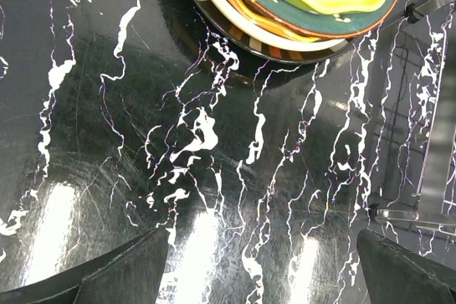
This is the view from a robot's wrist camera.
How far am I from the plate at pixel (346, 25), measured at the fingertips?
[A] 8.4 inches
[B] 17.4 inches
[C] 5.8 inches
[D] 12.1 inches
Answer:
[A]
